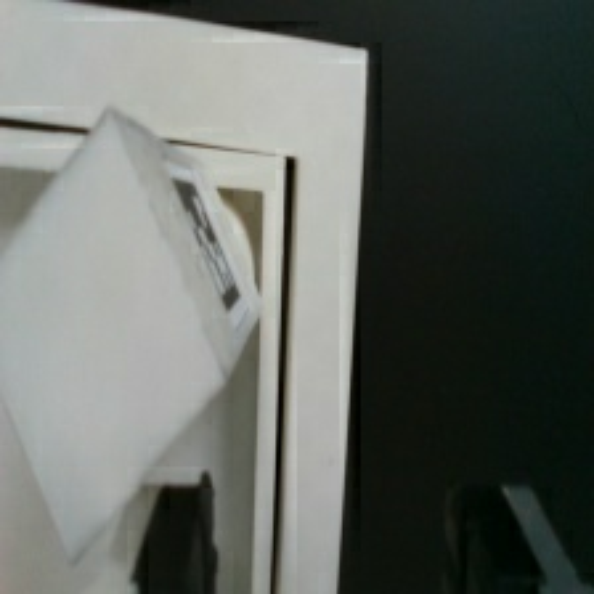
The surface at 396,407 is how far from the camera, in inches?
6.8
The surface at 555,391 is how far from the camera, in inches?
7.0
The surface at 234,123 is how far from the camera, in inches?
5.1
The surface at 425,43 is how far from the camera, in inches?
6.3
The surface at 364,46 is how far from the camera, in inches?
6.2
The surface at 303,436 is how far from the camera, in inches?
5.6
